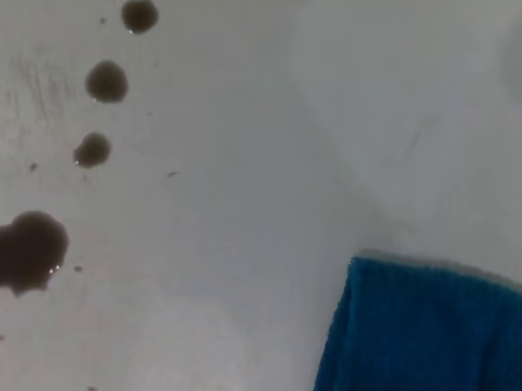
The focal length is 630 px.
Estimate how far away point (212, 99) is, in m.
0.215
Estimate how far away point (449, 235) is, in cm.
20.6
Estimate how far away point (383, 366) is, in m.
0.199
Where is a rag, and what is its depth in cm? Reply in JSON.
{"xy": [460, 354], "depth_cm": 19.8}
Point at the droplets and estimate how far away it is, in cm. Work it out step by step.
Pixel: (107, 82)
Edge pixels: (92, 68), (123, 99)
Span in pixels = √((123 - 92)² + (99 - 68)²) = 44 px
True span ≈ 1.5 cm
Distance = focal length · true span / span in pixels = 630 · 1.5 / 44 = 21.5 cm
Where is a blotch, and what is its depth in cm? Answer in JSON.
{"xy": [25, 251], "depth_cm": 21.1}
